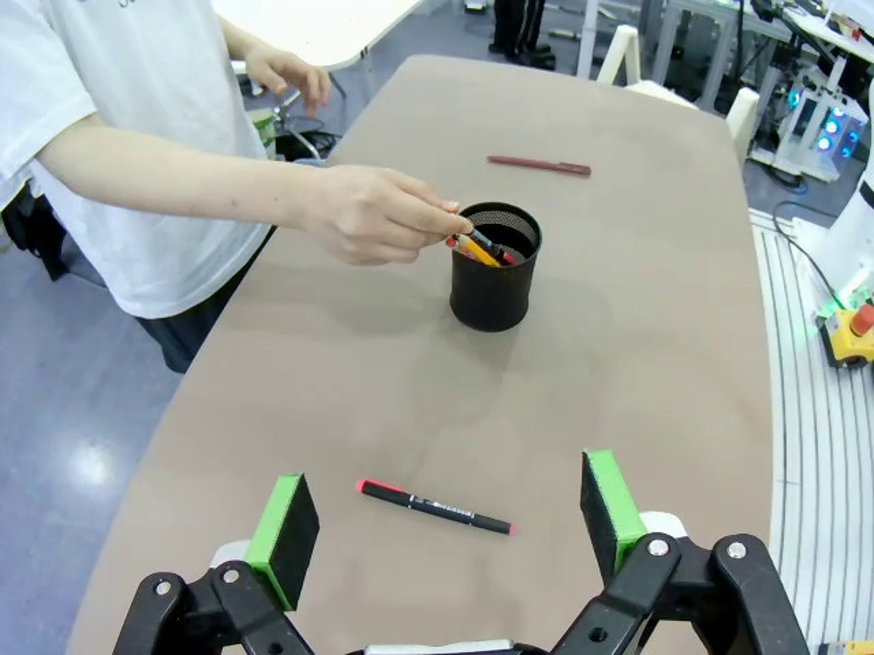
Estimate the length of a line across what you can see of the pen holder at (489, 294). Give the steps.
Real size: about 12.4 cm
Edges: (480, 329), (505, 204)
Size in the image = sqrt((505 - 480)^2 + (329 - 204)^2) = 127 px
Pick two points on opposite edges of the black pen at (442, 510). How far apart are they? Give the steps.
Real size: about 13.7 cm
Edges: (357, 484), (514, 532)
Size in the image = sqrt((514 - 357)^2 + (532 - 484)^2) = 164 px
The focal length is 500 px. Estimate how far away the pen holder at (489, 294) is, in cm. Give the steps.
Depth = focal length * real size / size in the image = 500 * 12.4 / 127 = 48.8 cm
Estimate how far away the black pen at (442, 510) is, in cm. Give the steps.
Depth = focal length * real size / size in the image = 500 * 13.7 / 164 = 41.8 cm
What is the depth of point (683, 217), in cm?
58.7
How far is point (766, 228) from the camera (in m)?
0.767
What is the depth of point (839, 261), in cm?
64.5
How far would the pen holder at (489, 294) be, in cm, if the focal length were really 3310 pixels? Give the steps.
Depth = focal length * real size / size in the image = 3310 * 12.4 / 127 = 323.2 cm
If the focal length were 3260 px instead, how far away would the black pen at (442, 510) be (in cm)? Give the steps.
Depth = focal length * real size / size in the image = 3260 * 13.7 / 164 = 272.3 cm
